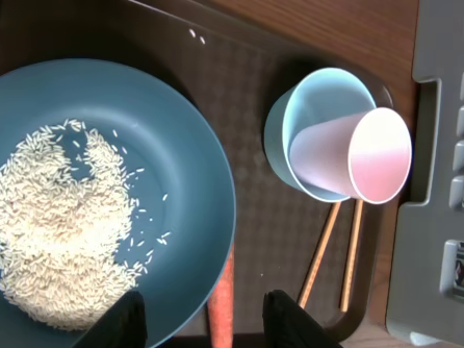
the rice @ [53, 253] lateral side relative to the gripper = left
lateral and vertical TCP move to the light-blue bowl @ [331, 95] = right: 120 mm, up: 10 mm
gripper lateral delta to the orange carrot @ [220, 302] = right: 13 mm
end effector tip to the cup @ [346, 160] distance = 200 mm
the orange carrot @ [220, 302] forward distance from tips along the gripper's axis = 140 mm
